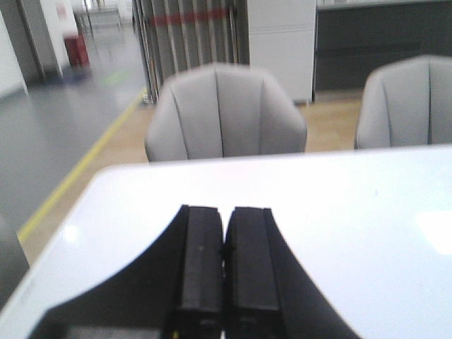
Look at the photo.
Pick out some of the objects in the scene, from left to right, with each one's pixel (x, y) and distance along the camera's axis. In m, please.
1. gray upholstered chair: [14, 265], 0.697 m
2. gray upholstered chair: [214, 110], 1.142 m
3. gray upholstered chair: [409, 102], 1.012 m

